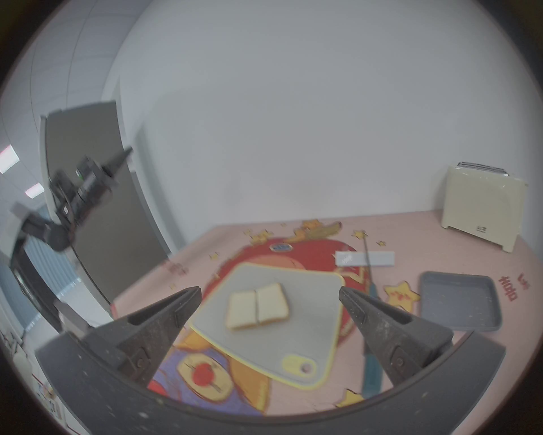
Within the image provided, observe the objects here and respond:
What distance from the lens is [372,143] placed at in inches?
12.99

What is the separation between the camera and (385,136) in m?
0.30

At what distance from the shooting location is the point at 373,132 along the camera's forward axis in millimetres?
319

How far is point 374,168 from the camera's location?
0.35 metres

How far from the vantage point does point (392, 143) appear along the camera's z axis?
29.7 centimetres

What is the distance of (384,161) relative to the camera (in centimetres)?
32.4

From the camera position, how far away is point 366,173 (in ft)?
1.19
